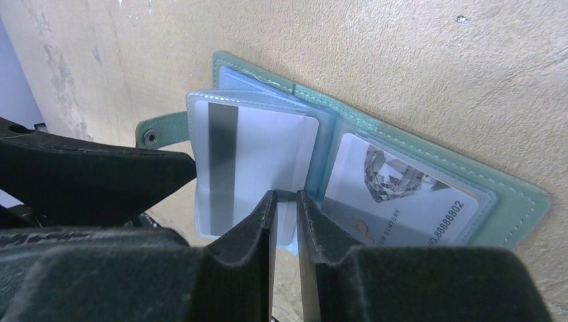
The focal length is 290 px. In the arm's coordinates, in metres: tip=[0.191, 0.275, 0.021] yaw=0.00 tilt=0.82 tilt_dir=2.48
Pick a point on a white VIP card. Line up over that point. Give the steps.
White VIP card: pixel (397, 202)
Spot straight below the gripper: (288, 194)
Gap right in the picture ~ 0.053 m
Gap up in the picture ~ 0.013 m, after correcting for the viewing angle (in raw pixels, the point is below the landing spot)
Picture right, in the arm's axes = (cos(yaw), sin(yaw)) = (cos(0.00), sin(0.00)) = (1.000, 0.000)
Picture up, in the arm's axes = (-sin(yaw), cos(yaw)) = (0.000, 1.000)
Move = gap right * picture right + gap up * picture up = 0.053 * (1.000, 0.000) + 0.013 * (0.000, 1.000) = (0.053, 0.013) m
Target = tip + move = (0.191, 0.275) + (0.053, 0.013) = (0.244, 0.288) m
Length of the move = sqrt(0.053**2 + 0.013**2) = 0.055 m
Already lined up (within 0.02 m)? 0.055 >= 0.02, so no
